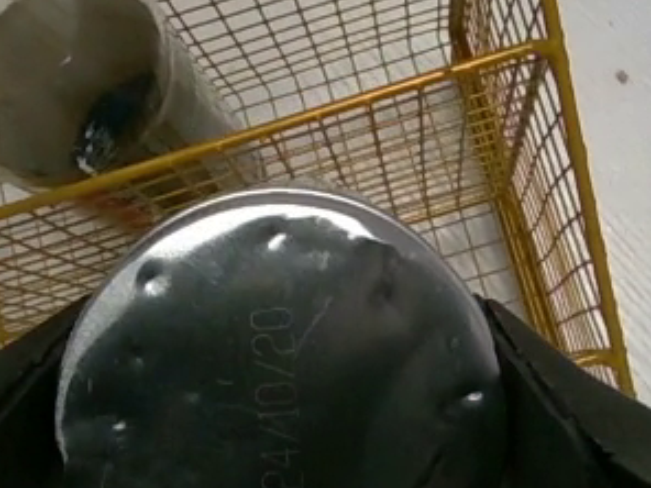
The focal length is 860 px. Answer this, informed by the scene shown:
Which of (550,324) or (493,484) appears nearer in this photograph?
(493,484)

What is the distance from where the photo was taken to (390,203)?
40.2cm

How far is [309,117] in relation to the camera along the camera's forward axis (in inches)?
8.32

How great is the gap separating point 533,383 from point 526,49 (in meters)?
0.122

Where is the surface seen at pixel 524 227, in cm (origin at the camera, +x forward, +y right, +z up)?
(36.5, 8.4, 0.7)

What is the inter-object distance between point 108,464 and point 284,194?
0.040 meters

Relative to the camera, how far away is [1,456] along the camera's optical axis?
9.5cm

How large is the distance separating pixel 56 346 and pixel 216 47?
33.1 centimetres

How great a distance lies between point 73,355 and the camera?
107mm

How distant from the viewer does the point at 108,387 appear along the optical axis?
0.348 ft

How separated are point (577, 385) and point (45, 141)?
15.3 cm

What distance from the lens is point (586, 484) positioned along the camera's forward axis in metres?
0.084

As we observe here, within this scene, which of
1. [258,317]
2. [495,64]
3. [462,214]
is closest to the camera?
[258,317]

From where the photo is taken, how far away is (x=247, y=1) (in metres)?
0.430

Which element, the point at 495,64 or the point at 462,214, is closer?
the point at 495,64

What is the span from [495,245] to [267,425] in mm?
306

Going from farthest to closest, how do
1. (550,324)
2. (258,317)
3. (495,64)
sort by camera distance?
(550,324) → (495,64) → (258,317)

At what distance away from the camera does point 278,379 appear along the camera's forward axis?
0.106 meters

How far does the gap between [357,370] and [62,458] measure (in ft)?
0.124

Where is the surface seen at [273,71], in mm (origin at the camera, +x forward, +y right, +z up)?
(423, -25, 85)

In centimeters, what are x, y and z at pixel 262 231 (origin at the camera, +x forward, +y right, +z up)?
(10.7, -0.8, 0.2)

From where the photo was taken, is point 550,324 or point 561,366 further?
point 550,324

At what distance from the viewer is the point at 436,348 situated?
0.108 meters
